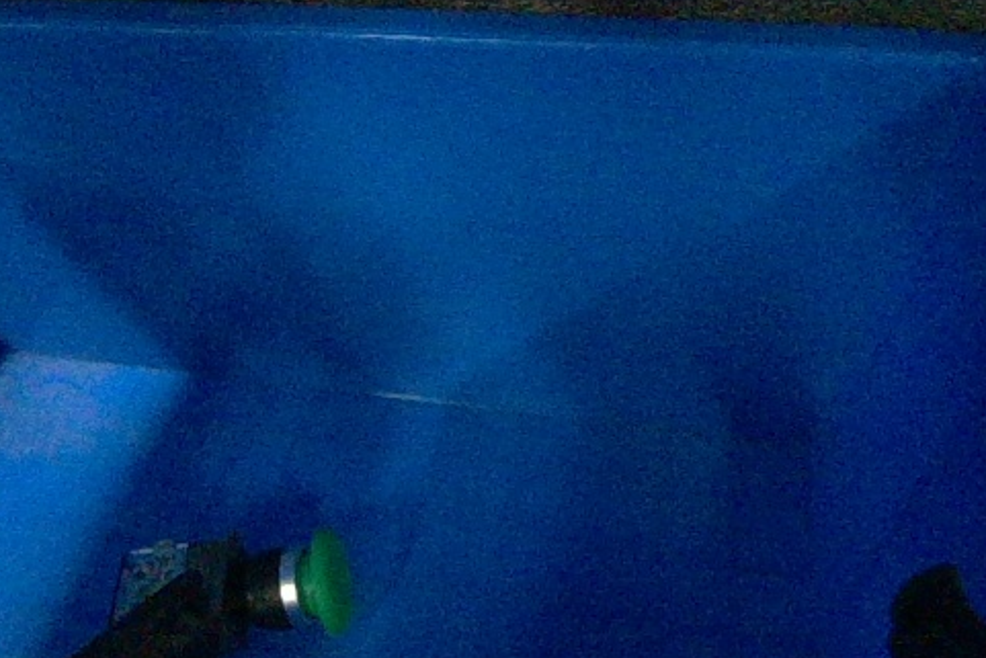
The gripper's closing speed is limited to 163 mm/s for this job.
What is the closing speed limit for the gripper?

The gripper's closing speed limit is 163 mm/s.

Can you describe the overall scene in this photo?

The photo is a dim, grainy view dominated by a smooth blue surface with soft patches of light and shadow. Some objects show along the lower edge, including a dark fitting with a coloured mushroom-shaped end. A brighter blue area stands out on the left side.

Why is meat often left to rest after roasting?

Resting lets the juices settle back through the meat so fewer run out when it is carved.

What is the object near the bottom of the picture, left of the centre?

It looks like a green mushroom-head push button on a black body.

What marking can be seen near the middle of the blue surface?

There is a thin, pale, nearly horizontal streak on it.

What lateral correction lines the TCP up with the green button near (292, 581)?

7.3 cm to the left

